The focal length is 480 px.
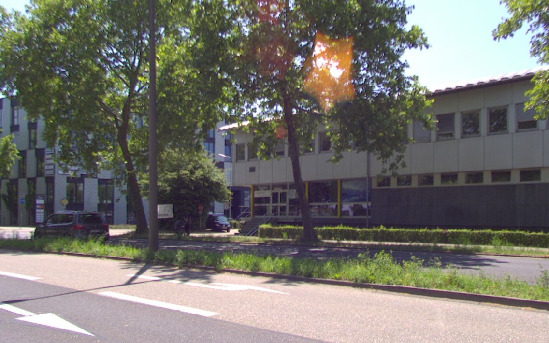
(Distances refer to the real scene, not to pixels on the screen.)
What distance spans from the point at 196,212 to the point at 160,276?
34.8 m

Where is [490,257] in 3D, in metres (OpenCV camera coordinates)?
(7.01, 2.72, 15.34)

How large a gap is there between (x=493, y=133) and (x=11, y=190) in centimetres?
6534

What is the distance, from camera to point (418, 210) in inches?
1174

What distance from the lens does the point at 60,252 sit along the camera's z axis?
18.5m

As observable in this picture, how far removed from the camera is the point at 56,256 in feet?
59.4

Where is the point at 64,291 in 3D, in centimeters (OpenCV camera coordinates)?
(-410, 227, 936)

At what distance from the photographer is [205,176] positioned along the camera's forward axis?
45001 mm

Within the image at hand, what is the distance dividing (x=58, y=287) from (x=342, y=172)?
83.4 feet

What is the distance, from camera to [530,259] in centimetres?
1476

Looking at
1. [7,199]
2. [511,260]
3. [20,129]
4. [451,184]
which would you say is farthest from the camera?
[20,129]

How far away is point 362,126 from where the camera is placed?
19.9m

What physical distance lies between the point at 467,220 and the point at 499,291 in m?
21.1

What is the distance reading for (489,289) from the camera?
817 centimetres

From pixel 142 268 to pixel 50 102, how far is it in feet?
66.6

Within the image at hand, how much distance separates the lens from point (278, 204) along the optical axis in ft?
126

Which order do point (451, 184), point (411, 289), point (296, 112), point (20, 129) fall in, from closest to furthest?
point (411, 289), point (296, 112), point (451, 184), point (20, 129)

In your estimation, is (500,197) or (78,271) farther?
(500,197)

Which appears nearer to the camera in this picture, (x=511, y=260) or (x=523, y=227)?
(x=511, y=260)

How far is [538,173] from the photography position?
2712 centimetres

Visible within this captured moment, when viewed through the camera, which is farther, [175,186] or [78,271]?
[175,186]

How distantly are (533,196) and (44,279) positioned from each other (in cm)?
2384

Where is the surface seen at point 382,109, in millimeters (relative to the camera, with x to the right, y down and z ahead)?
(5181, -2844, 23279)
